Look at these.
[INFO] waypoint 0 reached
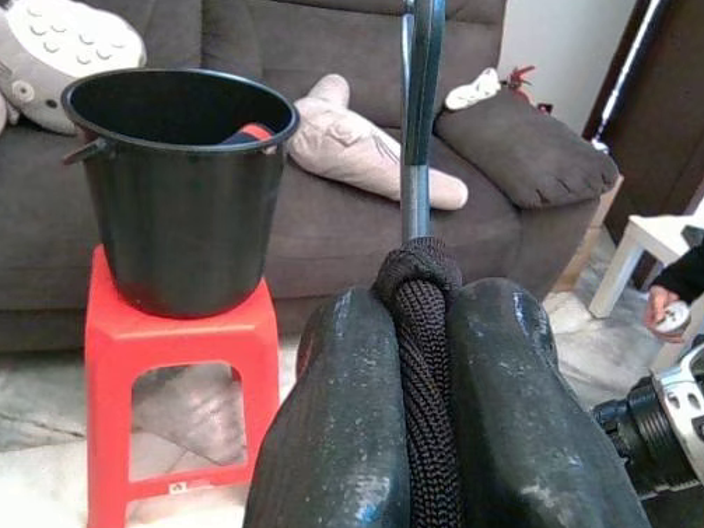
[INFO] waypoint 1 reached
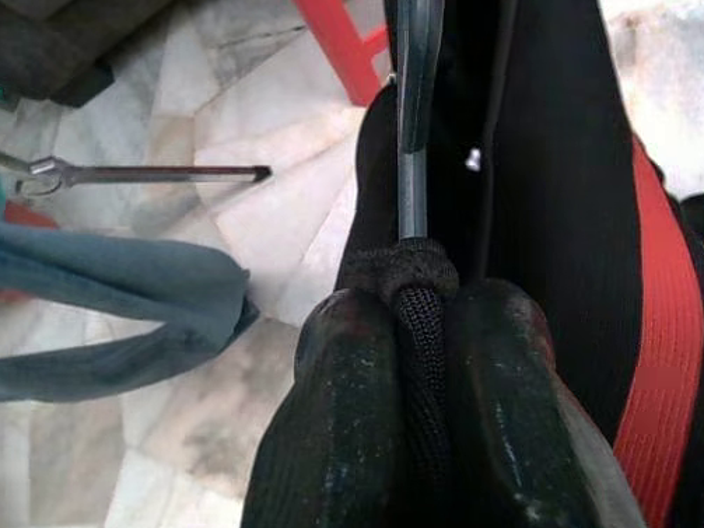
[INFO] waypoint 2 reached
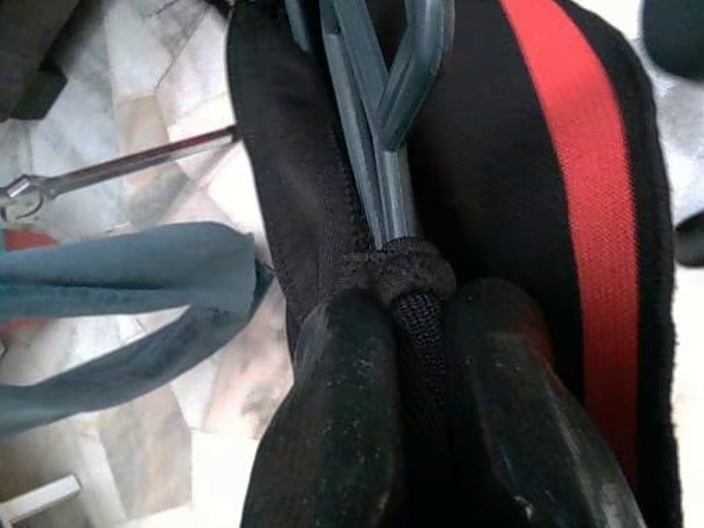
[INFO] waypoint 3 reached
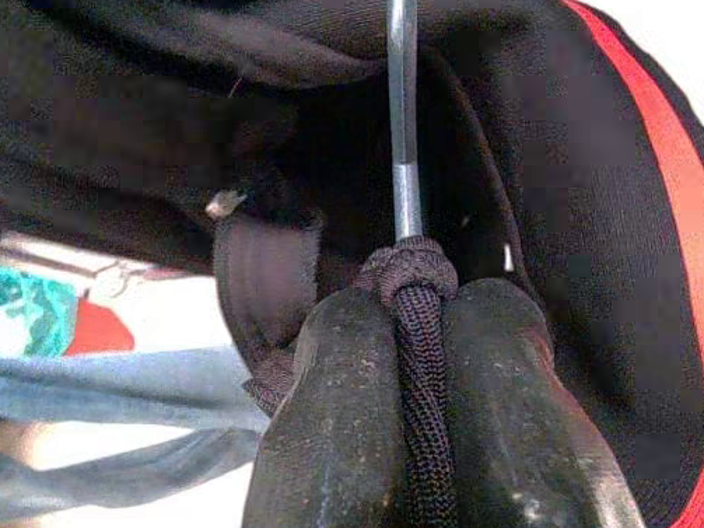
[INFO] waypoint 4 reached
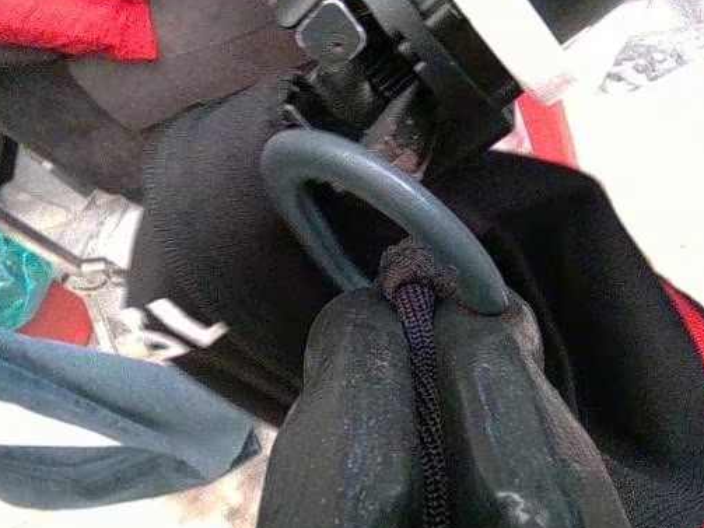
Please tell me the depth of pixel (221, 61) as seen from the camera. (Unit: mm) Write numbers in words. nine hundred sixty-one millimetres
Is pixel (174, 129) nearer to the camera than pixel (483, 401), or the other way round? pixel (483, 401)
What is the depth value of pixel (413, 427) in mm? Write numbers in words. sixty millimetres
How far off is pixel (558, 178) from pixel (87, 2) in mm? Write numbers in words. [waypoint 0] one thousand one hundred ten millimetres
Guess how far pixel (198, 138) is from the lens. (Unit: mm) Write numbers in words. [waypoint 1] one thousand forty-five millimetres
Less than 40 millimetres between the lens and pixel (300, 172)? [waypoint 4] no
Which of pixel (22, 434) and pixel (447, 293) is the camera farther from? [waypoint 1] pixel (22, 434)
